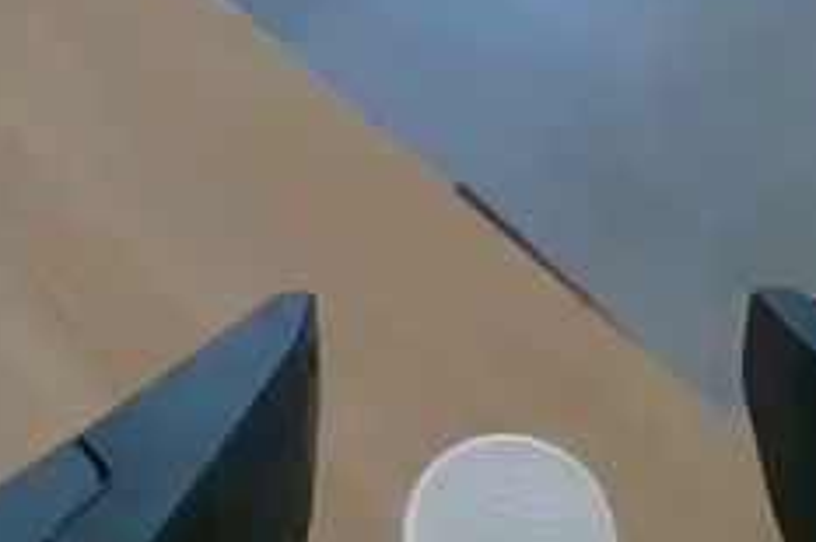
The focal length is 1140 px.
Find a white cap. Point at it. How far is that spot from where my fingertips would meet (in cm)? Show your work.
Where the fingertips would meet: at (554, 335), depth ~ 10.9 cm
White cap: at (509, 522), depth ~ 14.0 cm
Forward = object depth - fingertip depth = 14.0 - 10.9 = 3.1 cm
Right of the fingertips ~ -0.2 cm
Down from the fingertips ~ 2.8 cm
Distance = sqrt(forward**2 + right**2 + down**2) = sqrt(3.1**2 + (-0.2)**2 + 2.8**2) = 4.2 cm
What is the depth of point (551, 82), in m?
1.580
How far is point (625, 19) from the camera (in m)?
1.664
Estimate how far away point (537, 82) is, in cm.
158.0
